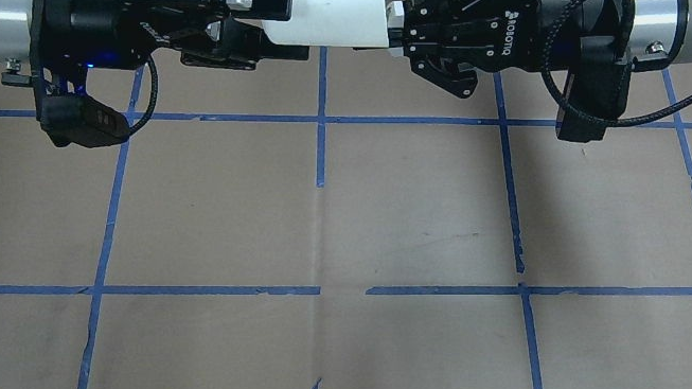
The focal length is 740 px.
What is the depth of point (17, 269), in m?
0.845
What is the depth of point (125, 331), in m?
0.820
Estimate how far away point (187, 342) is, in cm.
81.6
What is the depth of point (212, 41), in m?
0.539
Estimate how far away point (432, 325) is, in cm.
83.5
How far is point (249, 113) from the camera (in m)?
0.966
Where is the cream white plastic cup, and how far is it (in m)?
(339, 0), 0.481 m
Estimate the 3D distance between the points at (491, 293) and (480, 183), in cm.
14.8
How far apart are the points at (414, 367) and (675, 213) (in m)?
0.387
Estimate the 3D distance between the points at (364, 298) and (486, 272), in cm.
14.8
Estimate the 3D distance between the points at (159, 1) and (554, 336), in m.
0.582
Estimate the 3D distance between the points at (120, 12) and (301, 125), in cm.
47.6
